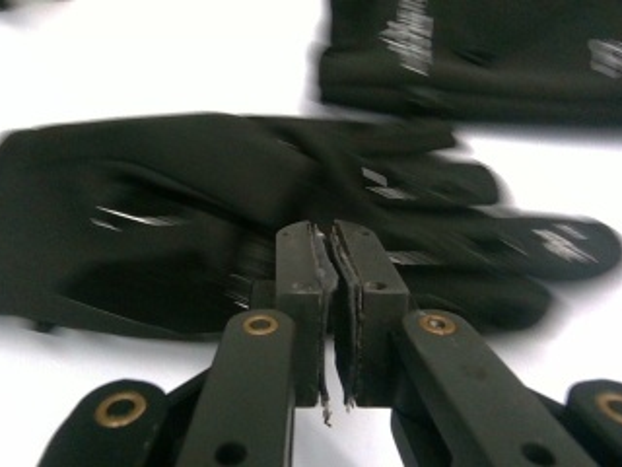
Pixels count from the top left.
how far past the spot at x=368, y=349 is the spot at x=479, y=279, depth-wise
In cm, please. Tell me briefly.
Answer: 4.7 centimetres farther.
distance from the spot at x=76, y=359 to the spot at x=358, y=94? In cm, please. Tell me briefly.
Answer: Somewhere around 15.2 centimetres.
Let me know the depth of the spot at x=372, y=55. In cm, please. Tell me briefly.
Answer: Estimated at 18.4 centimetres.
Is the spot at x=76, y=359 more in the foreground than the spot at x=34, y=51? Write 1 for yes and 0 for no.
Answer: 1
